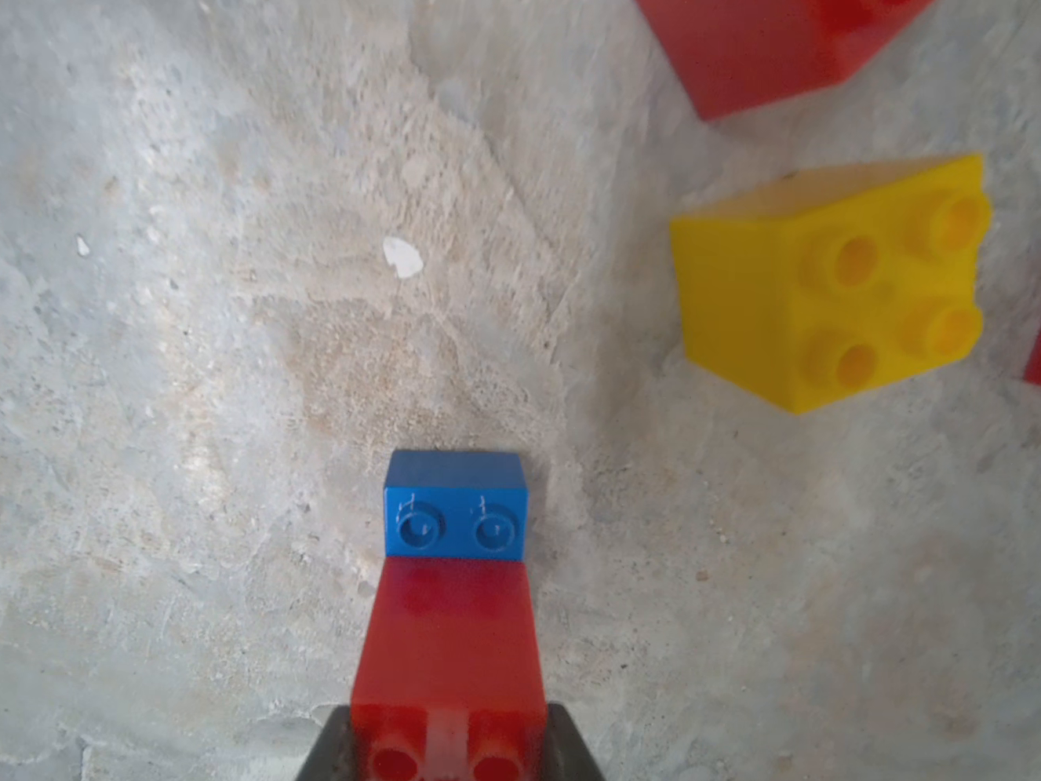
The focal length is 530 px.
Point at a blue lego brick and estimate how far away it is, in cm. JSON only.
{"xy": [455, 496], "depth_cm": 11.5}
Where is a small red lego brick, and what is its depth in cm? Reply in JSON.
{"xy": [774, 9], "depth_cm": 7.9}
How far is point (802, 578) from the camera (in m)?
0.15
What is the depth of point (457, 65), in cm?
10.4
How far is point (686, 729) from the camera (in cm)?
17.4
